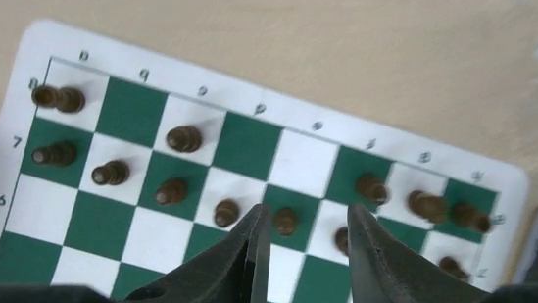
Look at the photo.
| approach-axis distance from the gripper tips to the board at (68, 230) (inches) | 2.1 |
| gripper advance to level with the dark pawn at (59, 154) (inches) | 3.1 |
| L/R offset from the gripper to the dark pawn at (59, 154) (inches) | 5.8 to the left |
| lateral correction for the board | left |
